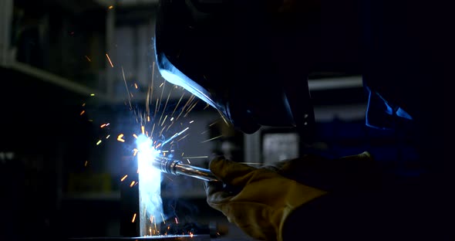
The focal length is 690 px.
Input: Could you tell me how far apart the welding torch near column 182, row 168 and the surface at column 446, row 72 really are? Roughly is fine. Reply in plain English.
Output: Straight-line distance, the welding torch near column 182, row 168 to the surface at column 446, row 72: 44 centimetres.
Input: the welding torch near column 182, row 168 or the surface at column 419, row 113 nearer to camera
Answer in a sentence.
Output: Out of the welding torch near column 182, row 168 and the surface at column 419, row 113, closest to the camera is the surface at column 419, row 113.
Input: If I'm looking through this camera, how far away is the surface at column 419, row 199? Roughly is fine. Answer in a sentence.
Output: Seen from the camera, the surface at column 419, row 199 lies at a depth of 94 centimetres.
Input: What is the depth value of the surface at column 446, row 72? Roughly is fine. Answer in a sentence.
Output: Along the camera's viewing axis, the surface at column 446, row 72 is 96 centimetres out.
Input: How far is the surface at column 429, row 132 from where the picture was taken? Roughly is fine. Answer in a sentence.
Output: The camera sees the surface at column 429, row 132 at a depth of 97 centimetres.
